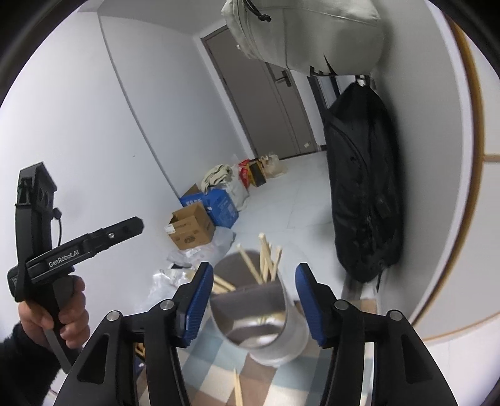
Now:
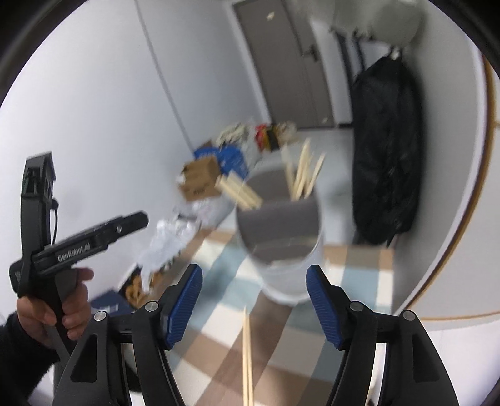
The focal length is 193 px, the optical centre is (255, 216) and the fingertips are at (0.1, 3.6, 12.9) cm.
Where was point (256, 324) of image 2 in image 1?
[245, 384]
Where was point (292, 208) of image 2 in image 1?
[260, 292]
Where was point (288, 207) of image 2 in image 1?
[256, 292]
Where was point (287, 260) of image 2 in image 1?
[262, 336]
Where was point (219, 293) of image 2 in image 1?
[211, 356]
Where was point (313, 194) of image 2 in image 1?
[278, 278]
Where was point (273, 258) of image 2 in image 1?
[249, 336]
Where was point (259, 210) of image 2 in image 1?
[230, 296]
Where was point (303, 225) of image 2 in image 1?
[271, 305]
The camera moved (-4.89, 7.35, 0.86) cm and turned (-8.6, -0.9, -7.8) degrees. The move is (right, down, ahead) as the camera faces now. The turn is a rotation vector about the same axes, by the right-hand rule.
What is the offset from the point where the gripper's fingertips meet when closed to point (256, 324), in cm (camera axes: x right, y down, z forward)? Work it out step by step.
In image 1: (245, 384)
Lens distortion: too large to triangulate
Depth ≈ 26.6 cm
Right of the camera ≈ 0.1 cm
Down from the camera ≈ 16.7 cm
From the fingertips = (right, down, depth) - fingertips = (0.1, 16.7, 26.6) - (0.1, 3.6, 12.9) = (0.0, 13.1, 13.7) cm
Between the fingers? no
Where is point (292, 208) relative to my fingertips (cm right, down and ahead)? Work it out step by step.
In image 1: (260, 292)
Lens distortion: too large to triangulate
Depth ≈ 24.3 cm
Right of the camera = (x - centre x) × depth / focal length = (292 - 255) × 24.3 / 193 = 4.7 cm
Down from the camera = (y - centre y) × depth / focal length = (208 - 216) × 24.3 / 193 = -1.0 cm
From the fingertips = (right, down, depth) - fingertips = (4.7, -1.0, 24.3) - (0.1, 3.6, 12.9) = (4.6, -4.6, 11.4) cm
Between the fingers? no
